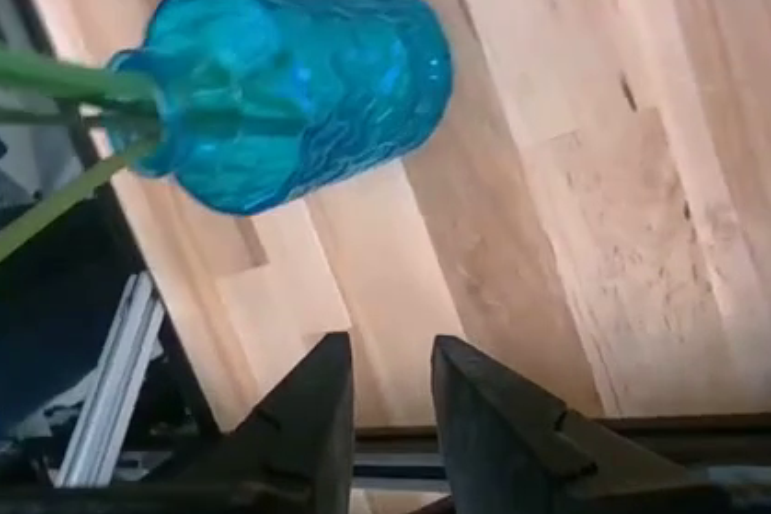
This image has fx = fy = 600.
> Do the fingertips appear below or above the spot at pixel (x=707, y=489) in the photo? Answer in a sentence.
In the photo, the fingertips are above the spot at pixel (x=707, y=489).
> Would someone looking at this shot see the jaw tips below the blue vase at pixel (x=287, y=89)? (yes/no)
Yes.
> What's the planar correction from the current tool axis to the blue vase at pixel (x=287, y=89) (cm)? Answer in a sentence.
It needs 2.5 centimeters left and 4.2 centimeters up.
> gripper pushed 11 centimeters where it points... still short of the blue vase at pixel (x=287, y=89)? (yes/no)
No.
